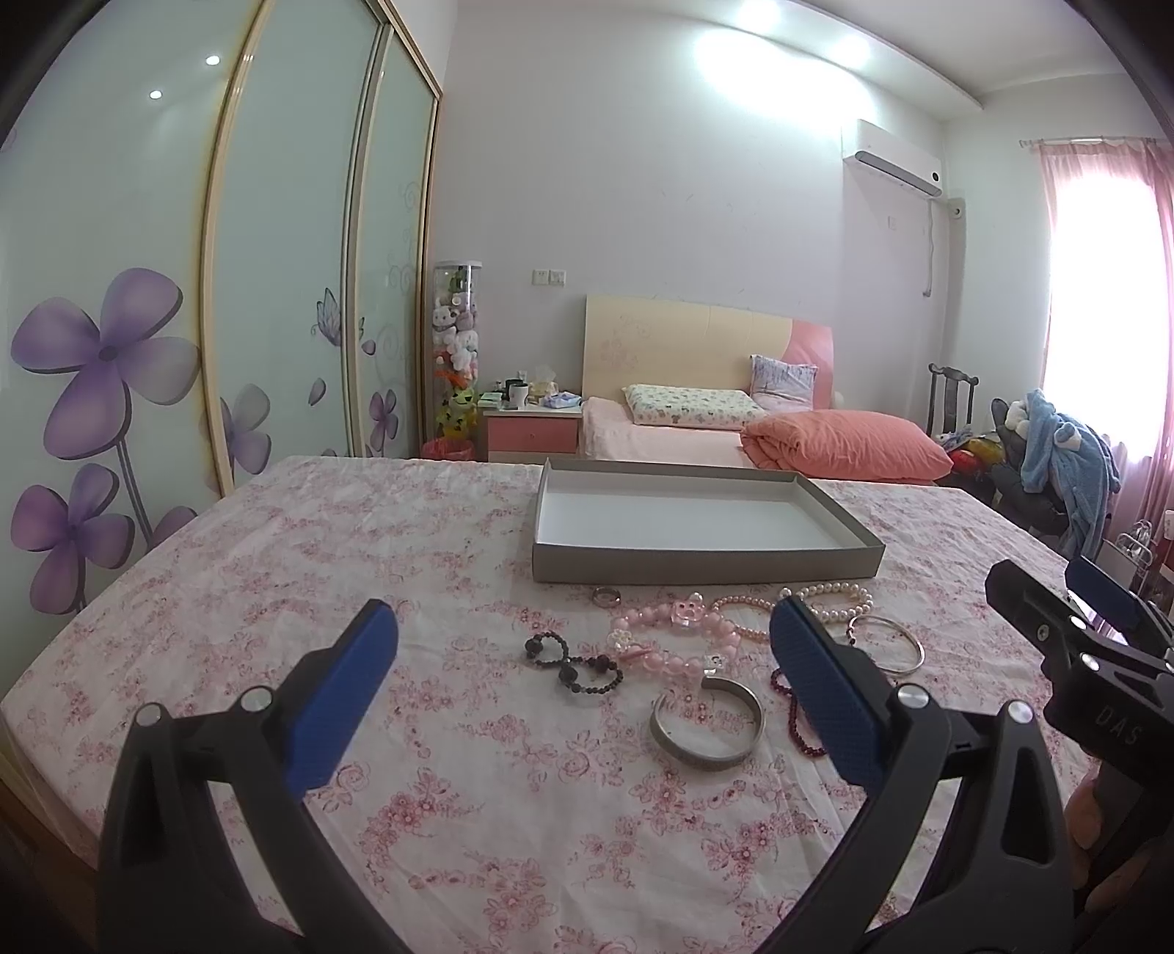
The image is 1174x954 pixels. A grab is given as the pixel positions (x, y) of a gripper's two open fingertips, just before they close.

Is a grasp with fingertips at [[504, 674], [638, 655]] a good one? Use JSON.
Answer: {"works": false, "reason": "slips"}

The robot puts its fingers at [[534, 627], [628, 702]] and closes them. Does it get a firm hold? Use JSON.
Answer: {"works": true}

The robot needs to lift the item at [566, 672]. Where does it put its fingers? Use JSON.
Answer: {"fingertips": [[547, 630], [608, 705]]}

